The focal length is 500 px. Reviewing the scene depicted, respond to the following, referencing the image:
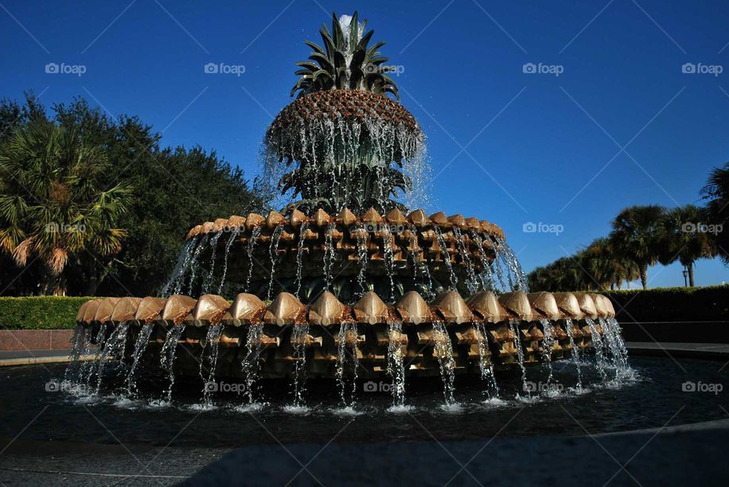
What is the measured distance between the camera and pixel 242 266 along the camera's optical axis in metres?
7.69

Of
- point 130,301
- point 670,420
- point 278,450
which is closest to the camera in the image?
point 278,450

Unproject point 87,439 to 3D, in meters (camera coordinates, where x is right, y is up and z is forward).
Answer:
(-2.03, -1.44, 3.68)

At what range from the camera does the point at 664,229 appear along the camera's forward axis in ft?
117

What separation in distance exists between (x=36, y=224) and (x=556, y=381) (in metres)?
20.2

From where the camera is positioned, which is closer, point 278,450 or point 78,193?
point 278,450

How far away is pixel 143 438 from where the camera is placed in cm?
367

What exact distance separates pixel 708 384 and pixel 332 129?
6527 mm

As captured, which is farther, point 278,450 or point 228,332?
point 228,332

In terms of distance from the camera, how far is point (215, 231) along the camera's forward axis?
7.26 metres

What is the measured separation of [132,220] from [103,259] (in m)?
2.61

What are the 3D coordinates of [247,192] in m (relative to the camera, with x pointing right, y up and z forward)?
(-8.45, 3.64, 36.18)

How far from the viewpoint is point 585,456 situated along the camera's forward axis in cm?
218

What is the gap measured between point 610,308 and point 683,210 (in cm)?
3489

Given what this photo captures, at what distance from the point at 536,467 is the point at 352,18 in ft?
31.7

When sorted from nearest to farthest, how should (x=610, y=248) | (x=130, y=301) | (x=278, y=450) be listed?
(x=278, y=450)
(x=130, y=301)
(x=610, y=248)

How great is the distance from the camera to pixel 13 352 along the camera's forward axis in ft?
48.4

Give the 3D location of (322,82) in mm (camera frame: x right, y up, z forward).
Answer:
(-827, 3197, 9967)

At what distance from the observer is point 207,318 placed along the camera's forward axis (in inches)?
188

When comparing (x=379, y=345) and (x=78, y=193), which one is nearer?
(x=379, y=345)

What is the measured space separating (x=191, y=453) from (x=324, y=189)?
675cm

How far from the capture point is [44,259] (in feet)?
64.1

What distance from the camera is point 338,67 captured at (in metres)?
9.83
